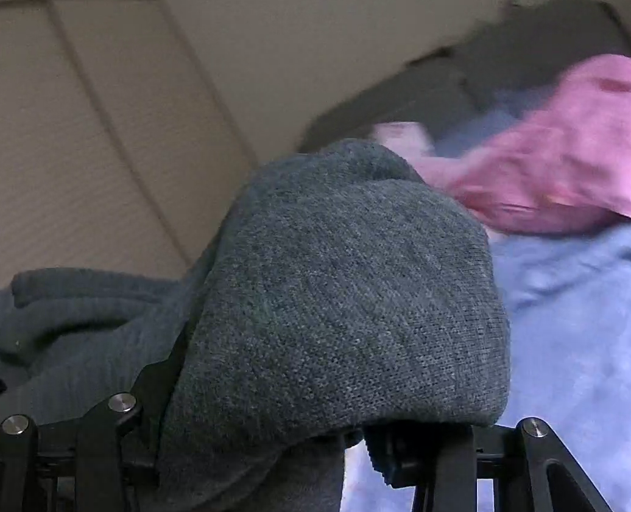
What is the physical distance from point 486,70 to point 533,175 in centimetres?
120.6

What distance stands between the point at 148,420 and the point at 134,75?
2076 mm

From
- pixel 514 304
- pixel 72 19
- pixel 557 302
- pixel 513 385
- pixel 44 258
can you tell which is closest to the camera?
pixel 513 385

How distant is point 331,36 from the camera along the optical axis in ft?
5.89

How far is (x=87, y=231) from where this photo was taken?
1.28 m

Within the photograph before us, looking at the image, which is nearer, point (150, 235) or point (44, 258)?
point (44, 258)

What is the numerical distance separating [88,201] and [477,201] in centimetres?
139.1

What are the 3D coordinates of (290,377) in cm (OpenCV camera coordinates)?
(-0.4, 2.1, 6.3)

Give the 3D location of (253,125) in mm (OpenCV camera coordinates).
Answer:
(-378, -813, 2228)

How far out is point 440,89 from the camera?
61.48 inches

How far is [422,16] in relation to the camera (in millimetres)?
1591

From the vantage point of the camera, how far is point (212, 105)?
2127mm

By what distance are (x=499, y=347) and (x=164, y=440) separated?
7.5 cm

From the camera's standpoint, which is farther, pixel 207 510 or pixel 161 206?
pixel 161 206

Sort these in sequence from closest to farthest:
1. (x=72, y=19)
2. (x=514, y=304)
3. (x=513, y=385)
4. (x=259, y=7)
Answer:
(x=513, y=385) → (x=514, y=304) → (x=72, y=19) → (x=259, y=7)

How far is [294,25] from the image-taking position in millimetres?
1832

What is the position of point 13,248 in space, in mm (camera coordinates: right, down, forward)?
(-1043, -7, 997)

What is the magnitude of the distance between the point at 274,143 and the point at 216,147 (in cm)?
37.3

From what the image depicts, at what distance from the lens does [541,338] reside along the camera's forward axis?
1.316ft

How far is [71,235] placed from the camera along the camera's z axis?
3.995ft

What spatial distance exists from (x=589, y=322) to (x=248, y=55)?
221.1 centimetres

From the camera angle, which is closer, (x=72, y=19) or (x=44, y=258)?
(x=44, y=258)

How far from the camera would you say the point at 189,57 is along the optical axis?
2.06 m
